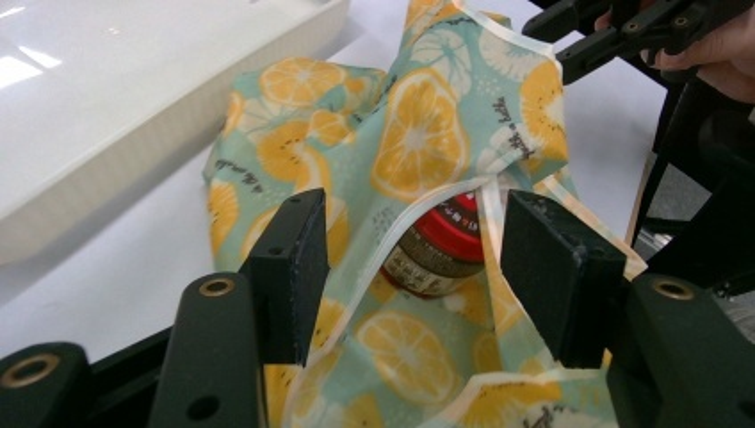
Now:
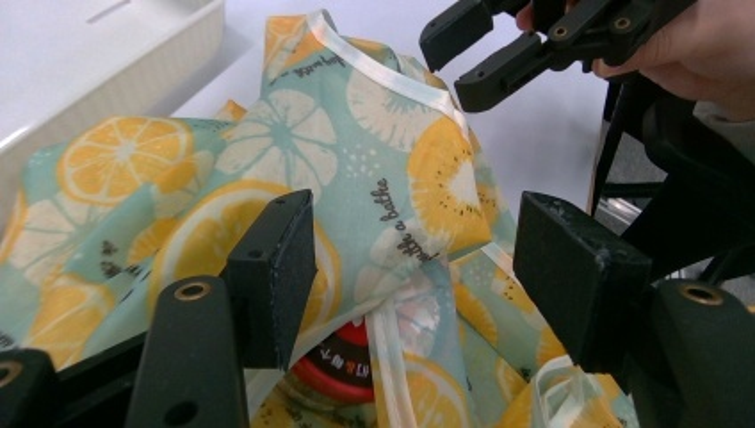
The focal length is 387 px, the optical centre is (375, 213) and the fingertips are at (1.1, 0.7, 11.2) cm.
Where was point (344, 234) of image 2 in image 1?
[472, 128]
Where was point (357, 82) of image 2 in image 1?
[485, 37]
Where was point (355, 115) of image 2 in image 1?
[484, 56]
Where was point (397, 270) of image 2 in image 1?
[505, 157]
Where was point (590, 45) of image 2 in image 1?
[654, 37]
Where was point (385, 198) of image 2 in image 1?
[502, 108]
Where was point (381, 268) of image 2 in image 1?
[496, 151]
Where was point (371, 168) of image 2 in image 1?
[493, 90]
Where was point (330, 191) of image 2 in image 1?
[466, 99]
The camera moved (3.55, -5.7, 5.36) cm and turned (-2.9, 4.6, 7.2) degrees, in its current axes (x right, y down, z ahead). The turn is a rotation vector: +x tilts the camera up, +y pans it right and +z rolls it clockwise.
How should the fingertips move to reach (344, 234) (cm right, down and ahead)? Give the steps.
Match in image 1: (472, 128)
Lens distortion: small
With the camera's turn undone = (472, 128) rotated by (2.9, -4.6, -7.2) degrees = (428, 99)
Parallax in y = 99 − 234 = -135 px
Pixels from centre = 99 − 213 = -114 px
Depth = (focal length × move down − pixels from centre × move ahead) / parallax = (387 × (-5.7) − (-114) × 5.36) / (-135) = (-2205.9 − (-611.04)) / (-135) = -1594.86 / (-135) = 11.8 cm
Right of the camera = (x − centre x) × depth / focal length = (344 − 375) × 11.8 / 387 = -0.9 cm
Down from the camera = (y − centre y) × depth / focal length = (234 − 213) × 11.8 / 387 = 0.6 cm
Offset = (right, down, depth) − fingertips = (-0.9, 0.6, 11.8) − (1.1, 0.7, 11.2) = (-2.0, -0.1, 0.6) cm
Between the fingers? maybe
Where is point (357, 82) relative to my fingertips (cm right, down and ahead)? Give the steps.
Match in image 1: (485, 37)
Lens distortion: small
With the camera's turn undone = (485, 37) rotated by (2.9, -4.6, -7.2) degrees = (430, 5)
Parallax in y = 5 − 82 = -77 px
Pixels from centre = 5 − 213 = -208 px
Depth = (focal length × move down − pixels from centre × move ahead) / parallax = (387 × (-5.7) − (-208) × 5.36) / (-77) = (-2205.9 − (-1114.88)) / (-77) = -1091.02 / (-77) = 14.2 cm
Right of the camera = (x − centre x) × depth / focal length = (357 − 375) × 14.2 / 387 = -0.7 cm
Down from the camera = (y − centre y) × depth / focal length = (82 − 213) × 14.2 / 387 = -4.8 cm
Offset = (right, down, depth) − fingertips = (-0.7, -4.8, 14.2) − (1.1, 0.7, 11.2) = (-1.8, -5.5, 3.0) cm
Between the fingers? no
